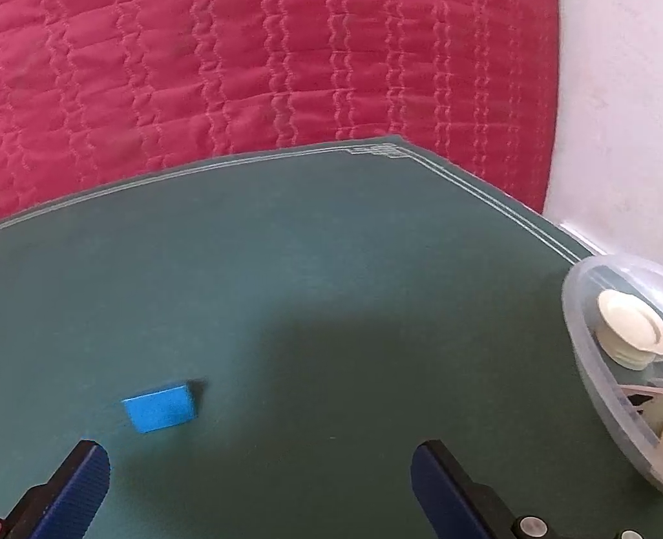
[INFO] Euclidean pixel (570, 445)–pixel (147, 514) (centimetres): 20.6
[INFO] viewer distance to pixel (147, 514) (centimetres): 13.0
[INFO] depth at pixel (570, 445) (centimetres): 16.4
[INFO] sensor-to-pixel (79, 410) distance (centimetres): 17.3
